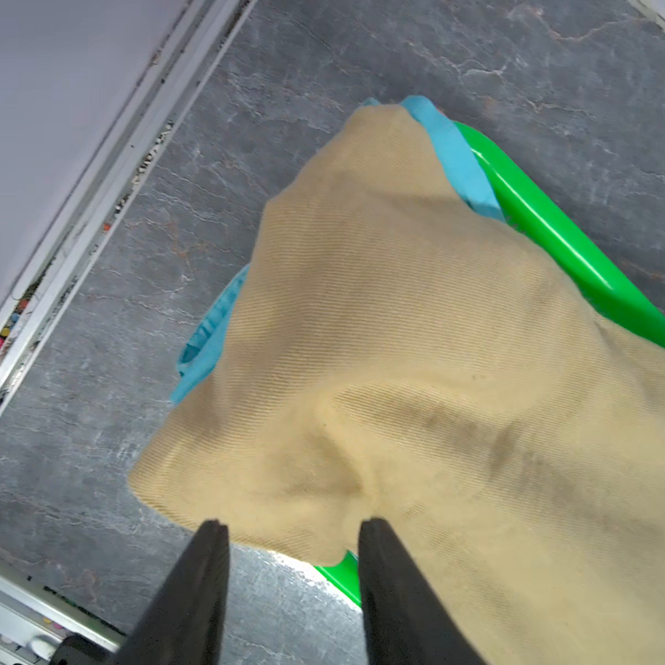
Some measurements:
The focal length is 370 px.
axial distance tip to the green basket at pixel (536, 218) ... 7.1 in
Wrist-cam up/down from the gripper's centerline toward the green basket ... up
the green basket left-right offset relative to the gripper ... 6.3 in to the right
